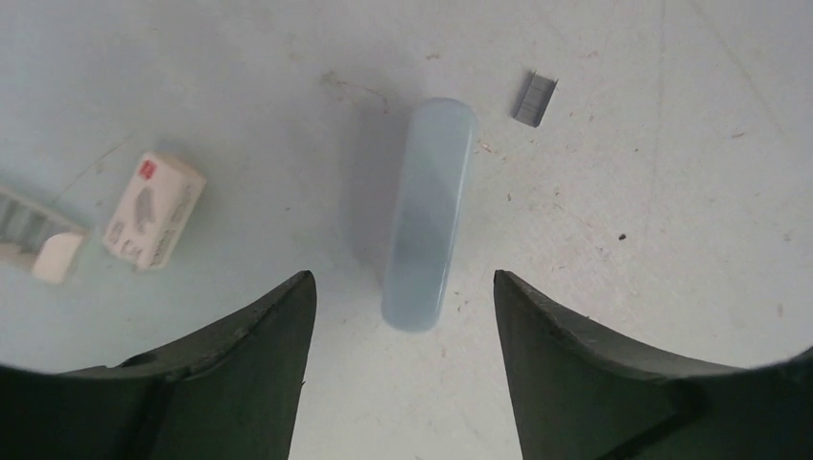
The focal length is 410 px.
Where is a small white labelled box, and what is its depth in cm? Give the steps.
Location: (153, 208)
Endpoints: (122, 196), (183, 227)
Span in the image = sqrt((183 - 122)**2 + (227 - 196)**2) = 68 px
Actual span ~ 3.3 cm
Distance from the camera = focal length * actual span / span in the image = 410 * 3.3 / 68 = 19.9 cm
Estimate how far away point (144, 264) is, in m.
0.206
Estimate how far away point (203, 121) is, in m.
0.223
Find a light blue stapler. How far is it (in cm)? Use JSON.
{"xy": [429, 216], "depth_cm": 18.1}
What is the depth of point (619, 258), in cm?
21.7
